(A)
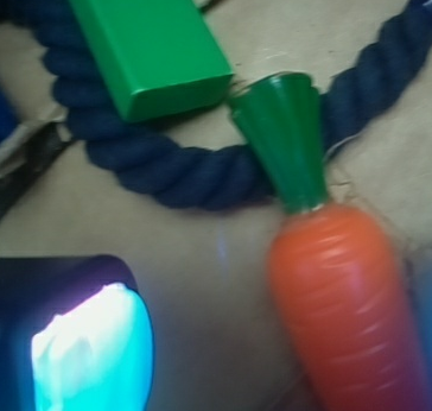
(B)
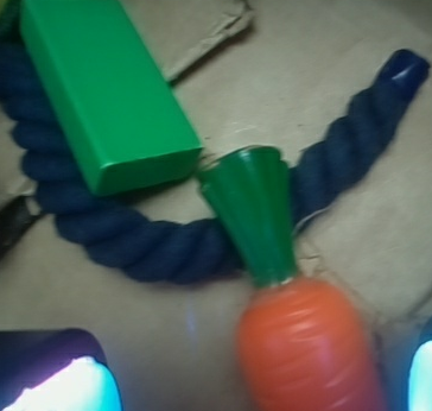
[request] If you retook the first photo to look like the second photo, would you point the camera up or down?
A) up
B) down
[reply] A
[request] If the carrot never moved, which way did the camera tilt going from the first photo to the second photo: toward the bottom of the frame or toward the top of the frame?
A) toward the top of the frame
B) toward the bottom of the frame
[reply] A
